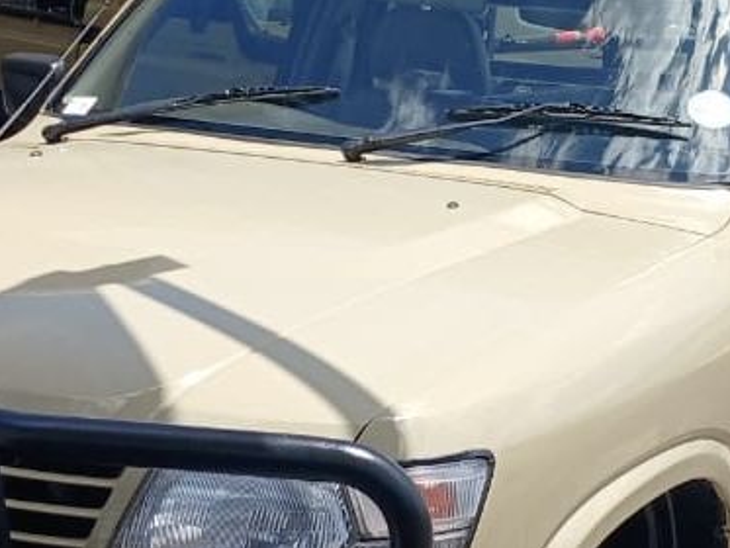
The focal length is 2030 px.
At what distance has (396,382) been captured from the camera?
286 centimetres

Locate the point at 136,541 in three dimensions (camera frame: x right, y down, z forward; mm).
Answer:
(-316, 369, 2779)

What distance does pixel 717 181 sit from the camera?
393cm

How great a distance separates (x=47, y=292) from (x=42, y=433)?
1.78 feet

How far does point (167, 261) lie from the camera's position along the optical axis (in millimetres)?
3343

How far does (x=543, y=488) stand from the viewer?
2.92 meters

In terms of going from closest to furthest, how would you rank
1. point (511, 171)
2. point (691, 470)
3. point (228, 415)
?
1. point (228, 415)
2. point (691, 470)
3. point (511, 171)

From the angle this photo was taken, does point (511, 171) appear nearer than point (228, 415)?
No

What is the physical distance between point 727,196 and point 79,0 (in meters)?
8.76

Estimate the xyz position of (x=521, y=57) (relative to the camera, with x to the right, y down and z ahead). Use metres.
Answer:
(0.32, -0.44, 4.20)

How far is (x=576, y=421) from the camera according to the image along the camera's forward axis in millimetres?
3008

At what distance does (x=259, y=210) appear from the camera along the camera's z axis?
3.69m

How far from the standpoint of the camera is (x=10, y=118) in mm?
4869

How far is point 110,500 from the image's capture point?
110 inches

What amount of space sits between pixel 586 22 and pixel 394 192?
25.2 inches

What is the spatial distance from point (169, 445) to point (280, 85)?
1855mm

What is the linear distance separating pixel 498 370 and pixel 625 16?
57.3 inches

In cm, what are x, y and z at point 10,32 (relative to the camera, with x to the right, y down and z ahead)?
(-214, -146, 1227)

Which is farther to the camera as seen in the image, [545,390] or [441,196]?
[441,196]

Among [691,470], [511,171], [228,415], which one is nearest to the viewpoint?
[228,415]

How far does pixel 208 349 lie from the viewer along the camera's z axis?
116 inches

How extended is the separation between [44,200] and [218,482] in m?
1.12

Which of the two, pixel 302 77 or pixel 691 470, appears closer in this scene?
pixel 691 470
